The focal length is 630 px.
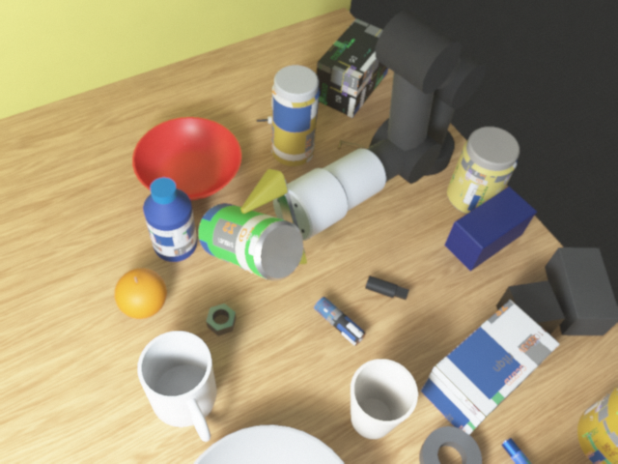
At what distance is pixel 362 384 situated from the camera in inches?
27.38

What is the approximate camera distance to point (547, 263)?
2.770 feet

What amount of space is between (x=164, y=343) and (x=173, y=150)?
1.121 feet

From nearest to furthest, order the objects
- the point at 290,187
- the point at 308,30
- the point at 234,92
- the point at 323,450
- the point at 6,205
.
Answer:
the point at 323,450
the point at 290,187
the point at 6,205
the point at 234,92
the point at 308,30

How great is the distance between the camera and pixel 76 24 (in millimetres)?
892

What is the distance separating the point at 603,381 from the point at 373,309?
0.956ft

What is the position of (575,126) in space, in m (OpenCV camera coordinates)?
(0.922, -0.365, 2.174)

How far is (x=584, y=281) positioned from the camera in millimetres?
784

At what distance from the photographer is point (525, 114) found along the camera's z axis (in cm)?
219.2

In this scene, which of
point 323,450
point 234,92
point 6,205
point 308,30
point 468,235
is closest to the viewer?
point 323,450

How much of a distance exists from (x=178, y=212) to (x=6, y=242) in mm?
255

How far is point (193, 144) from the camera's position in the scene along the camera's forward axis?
0.929 meters

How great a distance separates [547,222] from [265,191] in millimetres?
1461

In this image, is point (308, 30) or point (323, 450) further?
point (308, 30)

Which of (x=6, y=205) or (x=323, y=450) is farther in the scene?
(x=6, y=205)

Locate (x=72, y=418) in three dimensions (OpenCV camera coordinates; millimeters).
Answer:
(-265, 209, 707)

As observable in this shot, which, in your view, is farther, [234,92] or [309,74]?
[234,92]

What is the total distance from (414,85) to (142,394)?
1.544 feet

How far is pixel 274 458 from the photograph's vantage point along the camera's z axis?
26.48 inches

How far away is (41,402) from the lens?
71.4 centimetres

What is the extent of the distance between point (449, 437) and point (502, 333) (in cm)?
12.9

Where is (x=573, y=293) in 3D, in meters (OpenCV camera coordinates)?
(0.324, 0.075, 0.773)

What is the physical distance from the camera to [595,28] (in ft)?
8.128
